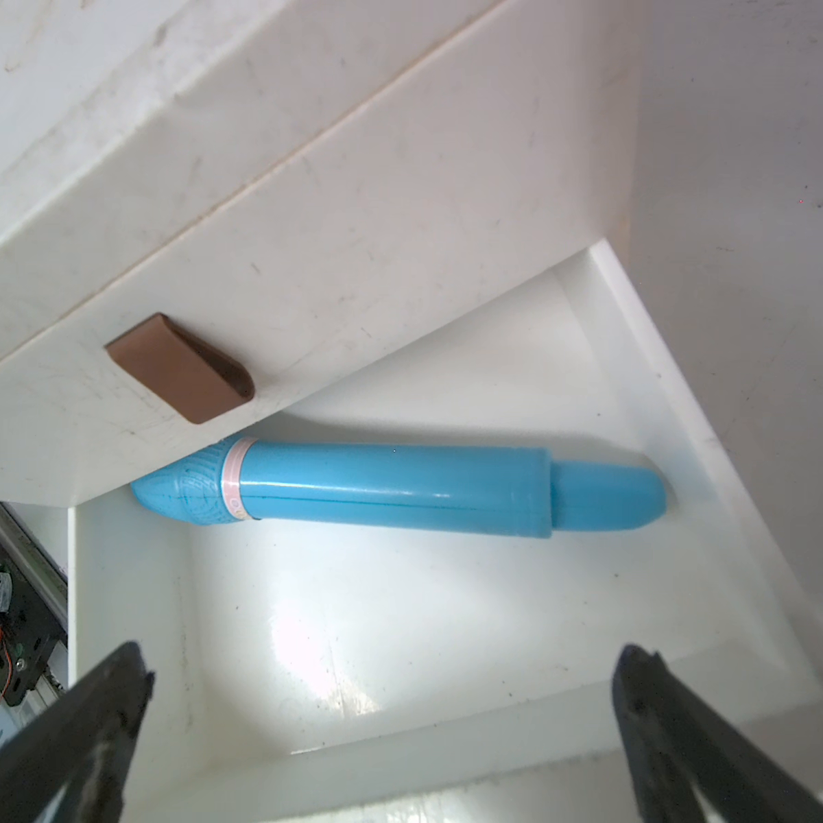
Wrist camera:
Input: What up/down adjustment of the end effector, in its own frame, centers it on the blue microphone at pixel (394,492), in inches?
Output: Down by 1 in.
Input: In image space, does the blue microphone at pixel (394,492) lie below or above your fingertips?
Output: Above.
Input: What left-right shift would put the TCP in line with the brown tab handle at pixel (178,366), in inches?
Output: Left by 2 in.
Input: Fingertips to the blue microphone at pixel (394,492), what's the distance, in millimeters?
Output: 92 mm.
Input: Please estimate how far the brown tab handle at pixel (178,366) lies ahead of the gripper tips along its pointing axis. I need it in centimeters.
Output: 6 cm.
